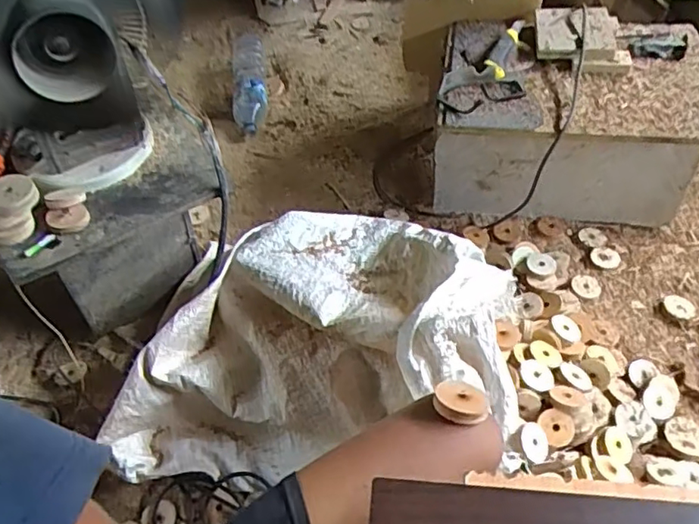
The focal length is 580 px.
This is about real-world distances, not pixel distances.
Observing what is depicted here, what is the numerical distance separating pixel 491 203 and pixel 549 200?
117 millimetres

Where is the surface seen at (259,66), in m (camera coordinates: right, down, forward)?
(-0.266, -0.577, 1.725)

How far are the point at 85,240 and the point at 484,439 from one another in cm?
59.1

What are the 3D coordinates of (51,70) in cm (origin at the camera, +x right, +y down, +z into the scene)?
(-32.4, -20.8, 63.6)

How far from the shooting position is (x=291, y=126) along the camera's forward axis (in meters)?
1.582

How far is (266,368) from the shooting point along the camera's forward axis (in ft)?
2.937

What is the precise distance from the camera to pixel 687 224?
1198 millimetres

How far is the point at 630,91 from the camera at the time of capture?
103.9 cm

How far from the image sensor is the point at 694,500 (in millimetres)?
419

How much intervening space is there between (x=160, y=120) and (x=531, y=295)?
0.714 m

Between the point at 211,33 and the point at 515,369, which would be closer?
the point at 515,369

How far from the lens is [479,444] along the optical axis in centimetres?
53.5

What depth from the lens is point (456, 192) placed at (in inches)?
48.04

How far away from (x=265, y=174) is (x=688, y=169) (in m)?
0.899

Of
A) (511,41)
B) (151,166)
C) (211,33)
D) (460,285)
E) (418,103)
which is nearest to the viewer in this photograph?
(460,285)

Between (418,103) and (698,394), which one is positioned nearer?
(698,394)

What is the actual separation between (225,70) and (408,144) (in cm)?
66.9

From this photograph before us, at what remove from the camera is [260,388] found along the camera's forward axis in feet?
2.938

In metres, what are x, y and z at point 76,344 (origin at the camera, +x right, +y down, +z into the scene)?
(-0.503, 0.152, 1.078)

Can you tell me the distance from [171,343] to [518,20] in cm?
91.6

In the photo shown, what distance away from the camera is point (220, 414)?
0.938 m

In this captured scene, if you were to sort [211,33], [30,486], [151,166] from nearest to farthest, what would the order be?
[30,486], [151,166], [211,33]

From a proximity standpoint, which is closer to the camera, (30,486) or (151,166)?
(30,486)
